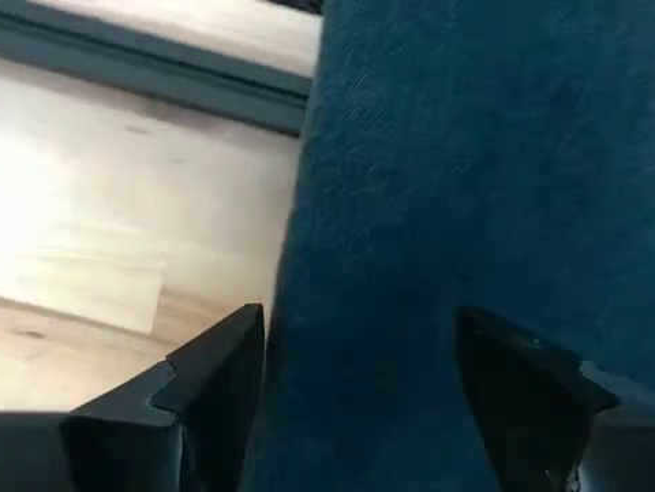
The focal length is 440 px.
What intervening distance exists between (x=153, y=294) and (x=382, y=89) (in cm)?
12.4

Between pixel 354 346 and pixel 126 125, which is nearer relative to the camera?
pixel 354 346

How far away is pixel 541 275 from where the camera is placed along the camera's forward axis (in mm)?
128

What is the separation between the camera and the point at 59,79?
169 millimetres

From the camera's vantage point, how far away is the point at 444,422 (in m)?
0.13

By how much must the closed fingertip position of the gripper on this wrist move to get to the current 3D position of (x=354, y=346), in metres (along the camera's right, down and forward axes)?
(0.000, 0.009, 0.014)

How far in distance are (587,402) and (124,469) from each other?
59 millimetres

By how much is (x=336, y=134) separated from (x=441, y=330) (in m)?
0.06

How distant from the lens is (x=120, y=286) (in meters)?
0.18

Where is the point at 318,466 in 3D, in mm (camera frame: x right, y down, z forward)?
(-3, 65, 129)

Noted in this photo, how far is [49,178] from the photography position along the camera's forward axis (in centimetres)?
17.4

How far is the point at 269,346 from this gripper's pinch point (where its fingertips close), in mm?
26

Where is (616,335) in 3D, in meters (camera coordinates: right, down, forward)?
(0.085, 0.026, 0.132)

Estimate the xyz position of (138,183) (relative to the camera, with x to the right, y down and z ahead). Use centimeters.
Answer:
(-7.6, -2.5, 17.5)

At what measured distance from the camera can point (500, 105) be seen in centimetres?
12.2

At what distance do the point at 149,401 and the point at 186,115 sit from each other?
0.14 meters

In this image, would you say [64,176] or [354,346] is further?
[64,176]

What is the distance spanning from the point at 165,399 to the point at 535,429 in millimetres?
58

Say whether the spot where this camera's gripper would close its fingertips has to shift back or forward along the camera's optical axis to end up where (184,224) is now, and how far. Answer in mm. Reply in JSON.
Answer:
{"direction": "forward", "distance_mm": 68}

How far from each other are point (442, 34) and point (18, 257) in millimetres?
180

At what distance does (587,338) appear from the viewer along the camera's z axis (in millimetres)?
131

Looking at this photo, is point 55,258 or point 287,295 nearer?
point 287,295

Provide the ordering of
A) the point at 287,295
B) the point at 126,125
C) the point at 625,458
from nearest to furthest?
the point at 625,458 < the point at 287,295 < the point at 126,125

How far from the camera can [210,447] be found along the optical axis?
0.225ft

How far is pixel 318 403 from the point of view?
12.4 centimetres

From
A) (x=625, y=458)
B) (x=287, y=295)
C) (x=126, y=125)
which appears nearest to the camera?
(x=625, y=458)

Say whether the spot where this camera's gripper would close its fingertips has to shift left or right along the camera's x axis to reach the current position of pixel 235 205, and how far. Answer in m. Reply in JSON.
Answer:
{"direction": "left", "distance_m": 0.045}
